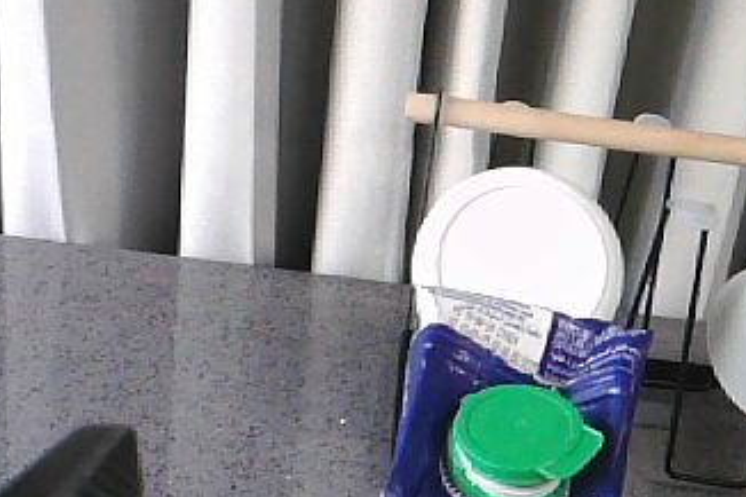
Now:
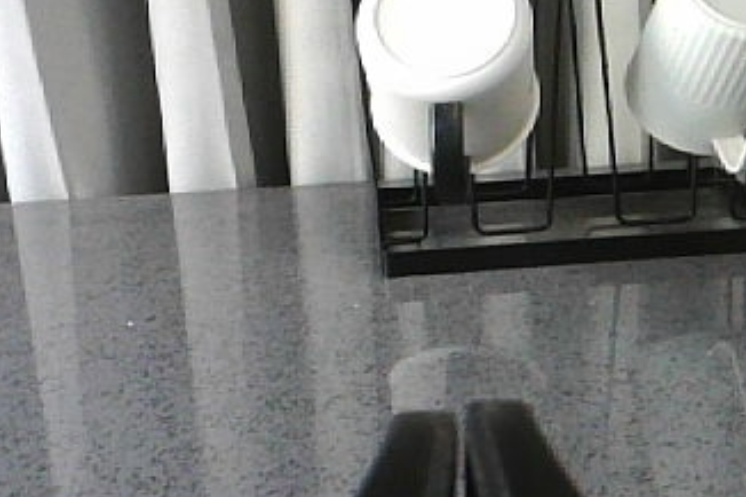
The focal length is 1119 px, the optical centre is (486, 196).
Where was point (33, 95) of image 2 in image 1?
[42, 131]
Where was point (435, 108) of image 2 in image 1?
hidden
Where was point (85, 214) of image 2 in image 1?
[80, 278]
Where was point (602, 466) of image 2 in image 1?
out of view
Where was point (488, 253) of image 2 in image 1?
hidden
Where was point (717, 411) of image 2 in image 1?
out of view
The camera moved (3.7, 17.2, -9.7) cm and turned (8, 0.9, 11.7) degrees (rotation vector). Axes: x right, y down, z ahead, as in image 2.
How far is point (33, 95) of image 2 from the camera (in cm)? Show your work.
Same point in image 1: (42, 131)
Lens distortion: small
Corrected for the turn = (42, 131) rotated by (-8, -0.9, -11.7) degrees = (30, 381)
Shift in y = 381 - 95 = 286 px
Pixels from centre = 381 - 196 = 185 px
Depth = (focal length × move down - pixels from centre × move ahead) / shift = (1119 × 17.2 - 185 × (-9.7)) / 286 = (19246.8 - (-1794.5)) / 286 = 21041.3 / 286 = 73.6 cm
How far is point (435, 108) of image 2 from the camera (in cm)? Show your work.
Same point in image 1: hidden, so can't triangulate
Depth by eye ≈ 53.5 cm
